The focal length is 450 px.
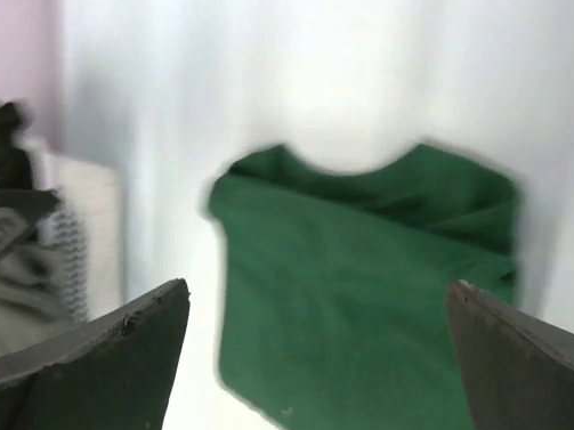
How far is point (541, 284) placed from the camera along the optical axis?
0.238 m

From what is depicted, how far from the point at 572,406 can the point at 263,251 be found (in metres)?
0.297

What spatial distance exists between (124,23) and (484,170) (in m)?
0.469

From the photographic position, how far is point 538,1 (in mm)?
231

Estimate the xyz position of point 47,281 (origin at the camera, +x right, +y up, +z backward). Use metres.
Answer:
(-0.257, -0.072, -0.493)

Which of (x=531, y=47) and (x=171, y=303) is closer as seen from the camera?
(x=171, y=303)

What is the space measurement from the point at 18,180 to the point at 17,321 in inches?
6.26

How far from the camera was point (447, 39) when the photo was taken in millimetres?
268

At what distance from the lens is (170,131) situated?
1.635 ft

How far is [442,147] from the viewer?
0.275 meters

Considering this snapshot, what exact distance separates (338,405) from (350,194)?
0.146m

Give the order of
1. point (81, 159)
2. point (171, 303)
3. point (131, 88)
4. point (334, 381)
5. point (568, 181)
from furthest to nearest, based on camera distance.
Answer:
point (81, 159) → point (131, 88) → point (334, 381) → point (568, 181) → point (171, 303)

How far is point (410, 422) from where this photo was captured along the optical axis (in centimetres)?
25.1

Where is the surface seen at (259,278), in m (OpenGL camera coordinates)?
(-0.022, -0.052, -0.365)

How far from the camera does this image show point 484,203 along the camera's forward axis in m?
0.249

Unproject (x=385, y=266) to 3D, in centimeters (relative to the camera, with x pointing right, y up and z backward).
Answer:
(6.2, -3.2, -27.6)

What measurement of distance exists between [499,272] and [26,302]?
0.473 meters

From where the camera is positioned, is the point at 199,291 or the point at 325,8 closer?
the point at 325,8

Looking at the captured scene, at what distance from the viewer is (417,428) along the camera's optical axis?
0.814ft

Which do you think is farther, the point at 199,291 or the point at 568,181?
the point at 199,291

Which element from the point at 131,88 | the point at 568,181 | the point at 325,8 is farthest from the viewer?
the point at 131,88

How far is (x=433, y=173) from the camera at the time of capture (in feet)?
0.880

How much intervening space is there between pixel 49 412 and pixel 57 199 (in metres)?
0.316
